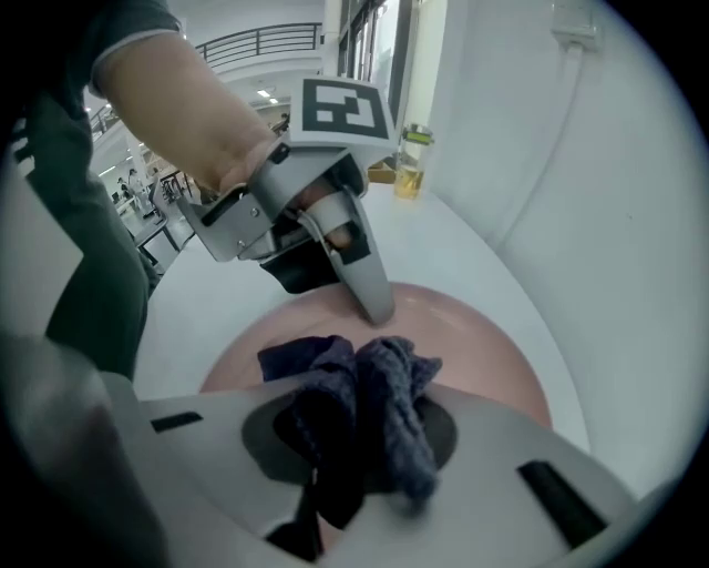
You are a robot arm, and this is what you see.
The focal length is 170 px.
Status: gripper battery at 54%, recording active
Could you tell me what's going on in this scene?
A person beside a white table is wearing or holding a metal gripper topped with a black and white square marker. In the foreground, another gripper is at a dark bluish cloth over a round pink plate. Behind them is a large bright indoor space with an upper-level railing, and a white wall runs along the right.
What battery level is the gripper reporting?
The gripper battery is at 54%.
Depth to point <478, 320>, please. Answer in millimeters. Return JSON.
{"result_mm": 134}
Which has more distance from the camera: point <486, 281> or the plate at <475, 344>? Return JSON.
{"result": "point <486, 281>"}
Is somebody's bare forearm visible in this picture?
Yes, at the upper left.
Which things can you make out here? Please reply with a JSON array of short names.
["pink round plate", "dark blue cloth", "white table", "hand-held metal gripper", "black and white square marker", "person's arm", "container of yellow liquid", "white wall", "railing", "window"]
